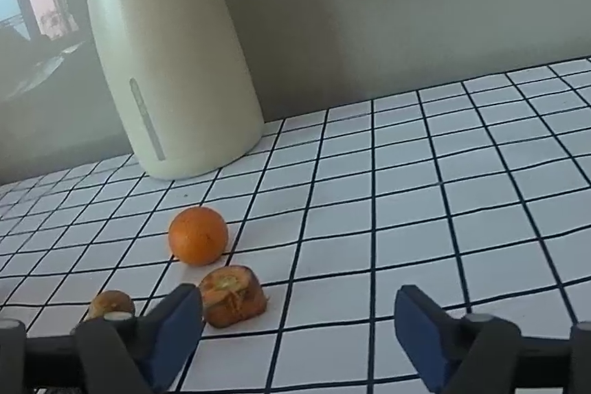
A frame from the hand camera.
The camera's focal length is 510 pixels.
Input: Pushing a blind up over this picture from the bottom, which disappears first: the cream thermos jug or the smaller bright orange fruit seen at (198, 230)?
[a] the cream thermos jug [b] the smaller bright orange fruit
Output: [b]
Input: If the image is revealed gradually from the bottom up, which of the smaller bright orange fruit seen at (198, 230) or the cream thermos jug appears first?
[a] the smaller bright orange fruit [b] the cream thermos jug
Output: [a]
